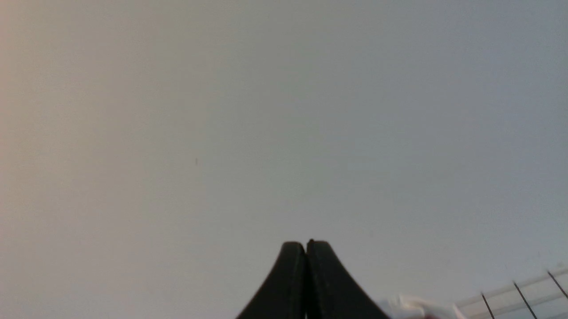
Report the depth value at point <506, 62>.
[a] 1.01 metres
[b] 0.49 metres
[b]
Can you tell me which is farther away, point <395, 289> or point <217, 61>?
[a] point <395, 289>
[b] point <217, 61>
[a]
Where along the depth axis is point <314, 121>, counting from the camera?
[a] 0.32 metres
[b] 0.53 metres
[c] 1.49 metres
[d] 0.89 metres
[b]
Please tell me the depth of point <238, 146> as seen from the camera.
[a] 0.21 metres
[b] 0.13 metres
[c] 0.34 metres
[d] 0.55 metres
[d]
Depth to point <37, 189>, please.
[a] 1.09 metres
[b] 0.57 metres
[b]
